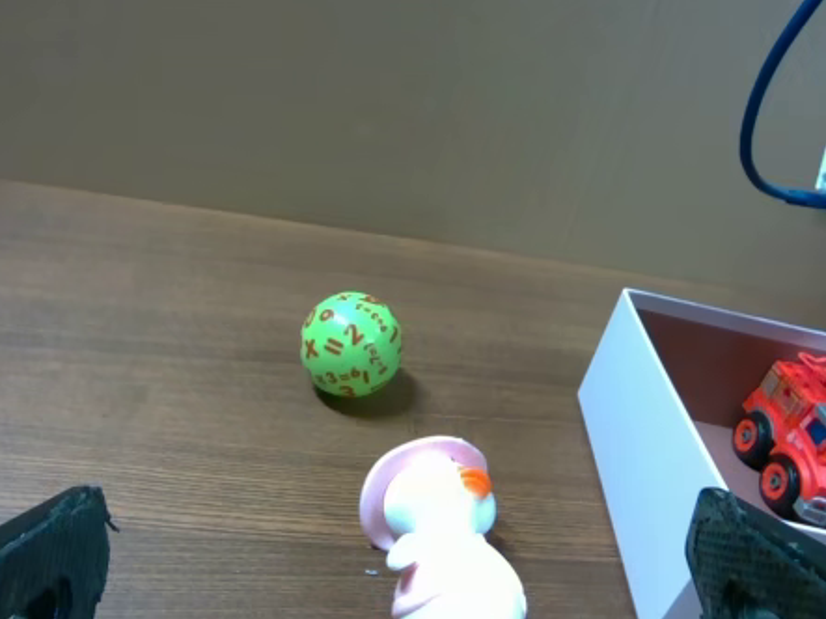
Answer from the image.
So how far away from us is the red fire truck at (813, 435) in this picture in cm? 35.4 centimeters.
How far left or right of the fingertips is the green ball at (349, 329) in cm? Left by 3.1 centimeters.
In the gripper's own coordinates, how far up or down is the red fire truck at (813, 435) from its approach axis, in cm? Down by 15.4 centimeters.
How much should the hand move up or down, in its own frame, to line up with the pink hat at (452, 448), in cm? Down by 12.1 centimeters.
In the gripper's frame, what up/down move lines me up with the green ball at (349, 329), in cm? Down by 9.7 centimeters.
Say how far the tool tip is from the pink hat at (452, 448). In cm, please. 20.5 centimeters.
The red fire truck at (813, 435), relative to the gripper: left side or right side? Right.
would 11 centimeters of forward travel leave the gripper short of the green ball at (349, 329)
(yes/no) Yes.
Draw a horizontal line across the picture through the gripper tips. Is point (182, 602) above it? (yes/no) No.
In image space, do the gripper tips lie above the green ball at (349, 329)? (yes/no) No.
